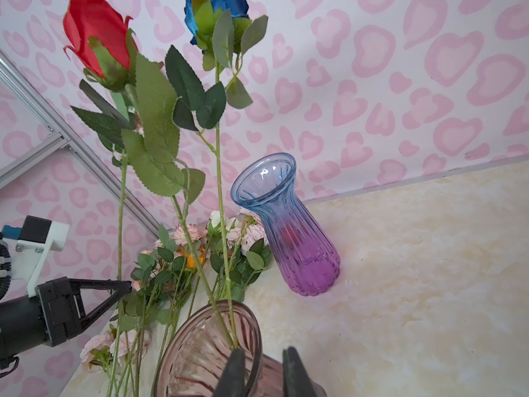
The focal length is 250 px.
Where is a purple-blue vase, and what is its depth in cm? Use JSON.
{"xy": [307, 257], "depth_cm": 38.0}
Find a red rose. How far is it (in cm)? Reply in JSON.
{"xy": [91, 19], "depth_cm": 18.4}
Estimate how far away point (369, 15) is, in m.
0.387
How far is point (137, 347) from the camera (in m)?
0.508
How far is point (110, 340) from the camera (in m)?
0.568
